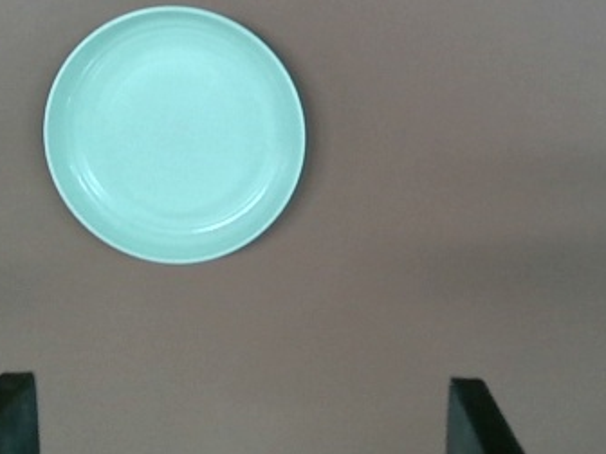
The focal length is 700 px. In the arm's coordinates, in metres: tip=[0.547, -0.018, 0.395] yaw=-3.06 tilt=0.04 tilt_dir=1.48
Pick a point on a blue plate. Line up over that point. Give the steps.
Blue plate: at (175, 127)
Going straight down, the gripper lands at: (279, 140)
Offset right in the picture ~ -0.081 m
Offset up in the picture ~ 0.011 m
Picture right, in the arm's axes = (cos(yaw), sin(yaw)) = (cos(-3.06), sin(-3.06)) = (-0.997, -0.082)
Picture up, in the arm's axes = (-sin(yaw), cos(yaw)) = (0.082, -0.997)
Move = offset right * picture right + offset up * picture up = -0.081 * (-0.997, -0.082) + 0.011 * (0.082, -0.997) = (0.082, -0.004) m
Target = tip + move = (0.547, -0.018) + (0.082, -0.004) = (0.629, -0.022) m
Length of the move = sqrt(0.082**2 + (-0.004)**2) = 0.082 m
Lined up before the move (within 0.02 m)? 0.082 >= 0.02, so no
